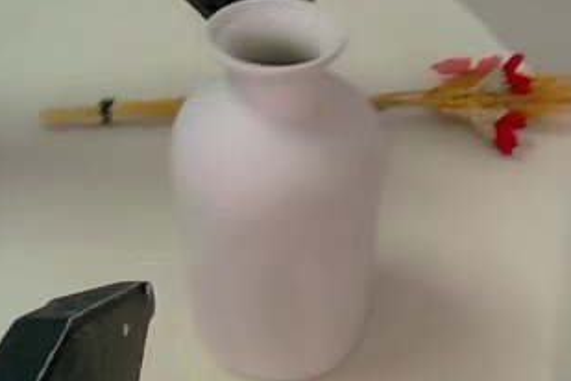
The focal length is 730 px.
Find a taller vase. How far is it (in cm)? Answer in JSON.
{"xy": [279, 143], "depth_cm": 23.0}
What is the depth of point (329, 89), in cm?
23.4
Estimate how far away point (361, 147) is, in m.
0.245
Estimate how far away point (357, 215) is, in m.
0.255
